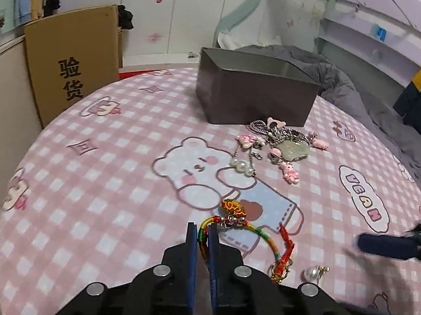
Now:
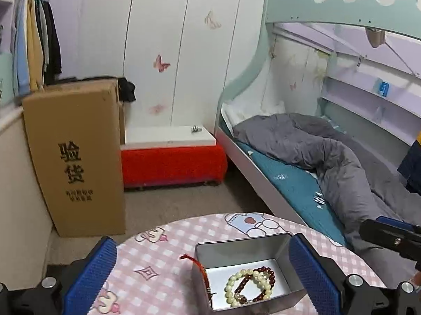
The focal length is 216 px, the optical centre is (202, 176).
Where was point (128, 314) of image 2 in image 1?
[129, 113]
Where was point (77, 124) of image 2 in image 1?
[79, 40]
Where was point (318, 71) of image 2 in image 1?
[316, 12]
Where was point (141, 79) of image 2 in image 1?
[138, 9]
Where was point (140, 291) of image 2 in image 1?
[143, 99]
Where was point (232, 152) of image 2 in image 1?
hidden
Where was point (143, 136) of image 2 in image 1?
[140, 60]
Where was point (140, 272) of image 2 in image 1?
[145, 89]
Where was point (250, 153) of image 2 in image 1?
hidden
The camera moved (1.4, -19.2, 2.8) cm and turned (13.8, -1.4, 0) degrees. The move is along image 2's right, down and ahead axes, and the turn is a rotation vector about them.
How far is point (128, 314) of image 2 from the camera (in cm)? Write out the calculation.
Same point in image 1: (129, 113)
Lens distortion: too large to triangulate
Depth ≈ 22.2 cm
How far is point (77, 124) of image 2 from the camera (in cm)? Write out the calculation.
Same point in image 1: (79, 40)
Lens distortion: too large to triangulate
Depth ≈ 78.9 cm
